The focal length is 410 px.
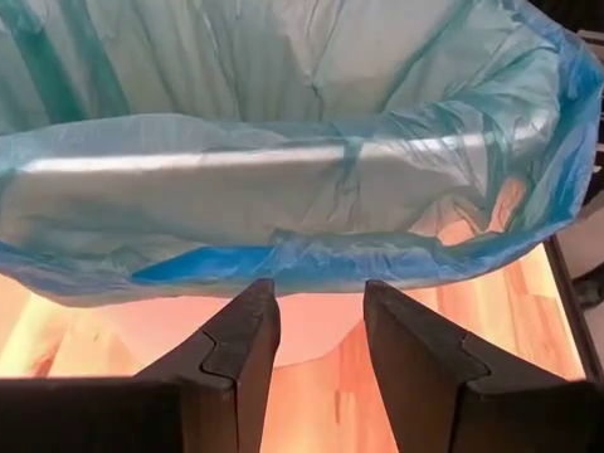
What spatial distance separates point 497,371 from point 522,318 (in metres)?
0.428

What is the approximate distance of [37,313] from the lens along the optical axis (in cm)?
36.6

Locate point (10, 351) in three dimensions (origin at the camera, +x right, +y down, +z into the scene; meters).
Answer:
(-0.256, 0.110, 0.344)

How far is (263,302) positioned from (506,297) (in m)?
0.426

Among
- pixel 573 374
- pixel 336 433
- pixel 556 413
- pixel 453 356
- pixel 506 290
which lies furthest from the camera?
pixel 506 290

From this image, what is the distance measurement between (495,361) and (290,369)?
0.326 metres

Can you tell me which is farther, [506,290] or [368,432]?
[506,290]

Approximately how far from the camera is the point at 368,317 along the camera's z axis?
0.339ft

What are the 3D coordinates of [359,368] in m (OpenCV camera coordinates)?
(0.053, 0.131, 0.378)

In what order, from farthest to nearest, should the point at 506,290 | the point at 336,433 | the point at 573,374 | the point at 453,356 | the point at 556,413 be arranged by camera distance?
the point at 506,290 → the point at 573,374 → the point at 336,433 → the point at 453,356 → the point at 556,413

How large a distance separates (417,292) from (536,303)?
13.1 centimetres

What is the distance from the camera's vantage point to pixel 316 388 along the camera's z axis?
1.190 feet

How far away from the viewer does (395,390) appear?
8.5 centimetres

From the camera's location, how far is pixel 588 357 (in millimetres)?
413

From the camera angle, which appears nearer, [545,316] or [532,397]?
[532,397]

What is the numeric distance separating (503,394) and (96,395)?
0.048 metres

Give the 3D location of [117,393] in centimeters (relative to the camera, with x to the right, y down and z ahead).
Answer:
(-1.6, 1.4, 3.4)

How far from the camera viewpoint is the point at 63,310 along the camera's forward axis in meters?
0.371

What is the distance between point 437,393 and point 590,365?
0.443m

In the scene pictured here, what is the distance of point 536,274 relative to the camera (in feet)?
1.534

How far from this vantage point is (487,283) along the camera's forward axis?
1.483 ft

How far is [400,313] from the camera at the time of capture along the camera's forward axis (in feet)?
0.276

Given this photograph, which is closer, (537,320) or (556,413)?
(556,413)
